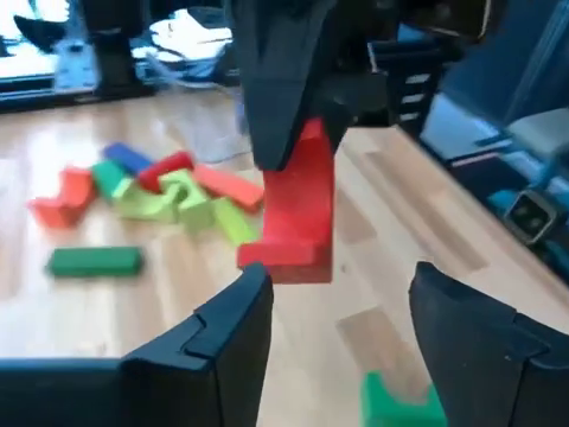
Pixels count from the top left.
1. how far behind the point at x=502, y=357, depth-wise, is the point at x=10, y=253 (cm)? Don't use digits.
Thirty centimetres
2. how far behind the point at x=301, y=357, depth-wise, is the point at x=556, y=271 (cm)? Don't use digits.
Seven centimetres
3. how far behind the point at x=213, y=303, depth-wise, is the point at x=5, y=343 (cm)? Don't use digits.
Twenty-two centimetres
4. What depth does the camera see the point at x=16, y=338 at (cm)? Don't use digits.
Thirty centimetres
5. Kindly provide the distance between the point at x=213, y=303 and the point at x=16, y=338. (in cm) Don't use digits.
Thirty-one centimetres
